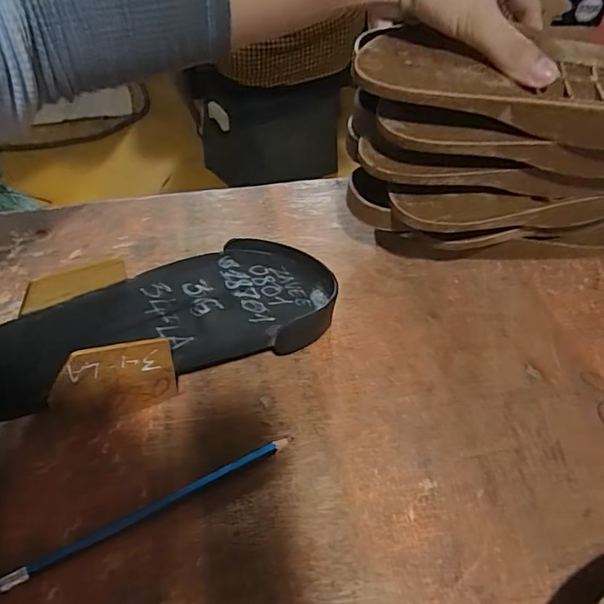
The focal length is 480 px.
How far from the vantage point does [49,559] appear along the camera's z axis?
23.2 cm

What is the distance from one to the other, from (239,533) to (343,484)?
0.213 feet

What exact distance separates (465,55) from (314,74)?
871 millimetres

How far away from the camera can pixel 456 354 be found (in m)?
0.330

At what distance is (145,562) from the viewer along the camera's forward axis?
9.26 inches

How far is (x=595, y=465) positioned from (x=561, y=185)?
191 mm

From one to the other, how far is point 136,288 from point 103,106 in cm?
143.5

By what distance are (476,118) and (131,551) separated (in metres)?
0.325

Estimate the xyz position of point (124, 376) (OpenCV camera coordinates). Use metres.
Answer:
(-0.103, 0.044, 0.268)

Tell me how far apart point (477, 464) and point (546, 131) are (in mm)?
208

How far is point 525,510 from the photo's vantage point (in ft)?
0.852

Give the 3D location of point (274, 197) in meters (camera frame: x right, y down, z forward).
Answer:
(-0.026, -0.089, 0.444)

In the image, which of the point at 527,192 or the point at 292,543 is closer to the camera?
the point at 292,543

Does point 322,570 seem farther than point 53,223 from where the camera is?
No

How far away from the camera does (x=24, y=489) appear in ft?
0.855

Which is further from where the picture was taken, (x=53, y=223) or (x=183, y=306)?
(x=53, y=223)

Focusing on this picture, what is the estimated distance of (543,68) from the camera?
12.19 inches

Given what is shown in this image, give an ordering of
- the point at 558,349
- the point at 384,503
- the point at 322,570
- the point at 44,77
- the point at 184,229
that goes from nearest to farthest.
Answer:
the point at 322,570
the point at 384,503
the point at 44,77
the point at 558,349
the point at 184,229

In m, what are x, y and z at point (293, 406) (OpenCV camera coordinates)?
(-0.006, 0.069, 0.300)

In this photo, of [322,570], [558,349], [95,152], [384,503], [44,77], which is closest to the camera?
[322,570]

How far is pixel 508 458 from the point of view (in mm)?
280

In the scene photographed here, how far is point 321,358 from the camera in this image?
0.324 m

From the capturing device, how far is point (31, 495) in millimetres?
258
